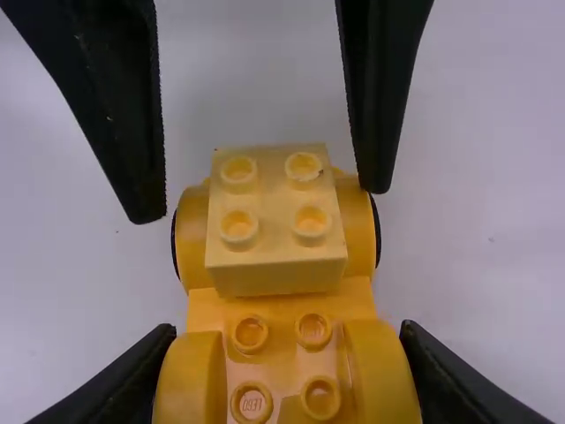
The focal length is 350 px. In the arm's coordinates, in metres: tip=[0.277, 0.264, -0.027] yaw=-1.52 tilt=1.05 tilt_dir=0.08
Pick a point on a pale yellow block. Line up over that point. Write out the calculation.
Pale yellow block: at (275, 207)
Going straight down, the gripper lands at: (286, 343)
Gap right in the image ≈ 0.000 m
Gap up in the image ≈ 0.025 m
Image right, in the arm's axes = (cos(yaw), sin(yaw)) = (cos(-1.52), sin(-1.52)) = (0.051, -0.999)
Image up, in the arm's axes = (-sin(yaw), cos(yaw)) = (0.999, 0.051)
Move = gap right * image right + gap up * image up = 0.000 * (0.051, -0.999) + 0.025 * (0.999, 0.051) = (0.025, 0.001) m
Target = tip + move = (0.277, 0.264) + (0.025, 0.001) = (0.302, 0.265) m
Length of the move = sqrt(0.025^2 + 0.001^2) = 0.025 m
Already lined up (within 0.02 m)? 0.025 >= 0.02, so no
